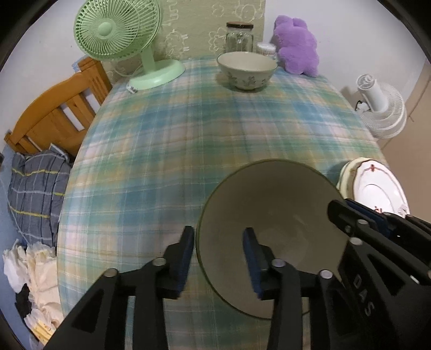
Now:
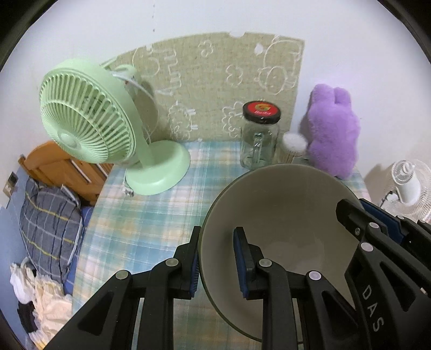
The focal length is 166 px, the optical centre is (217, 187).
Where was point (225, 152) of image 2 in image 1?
[213, 61]
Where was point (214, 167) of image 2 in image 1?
[205, 67]
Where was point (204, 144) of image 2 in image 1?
[195, 59]
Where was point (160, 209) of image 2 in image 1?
[165, 90]
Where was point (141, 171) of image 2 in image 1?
[143, 75]
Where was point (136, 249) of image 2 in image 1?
[143, 116]
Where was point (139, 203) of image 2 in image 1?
[143, 93]
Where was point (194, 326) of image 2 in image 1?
[210, 156]
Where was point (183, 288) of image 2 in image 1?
on the gripper
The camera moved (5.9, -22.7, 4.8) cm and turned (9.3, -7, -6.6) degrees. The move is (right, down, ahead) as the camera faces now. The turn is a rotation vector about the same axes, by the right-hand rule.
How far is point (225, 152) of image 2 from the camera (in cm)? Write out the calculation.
In image 1: (213, 61)
Lens distortion: too large to triangulate
Depth by eye ≈ 40.2 cm
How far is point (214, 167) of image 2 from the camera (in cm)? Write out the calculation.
In image 1: (205, 67)
Lens distortion: too large to triangulate
Depth by eye ≈ 37.8 cm
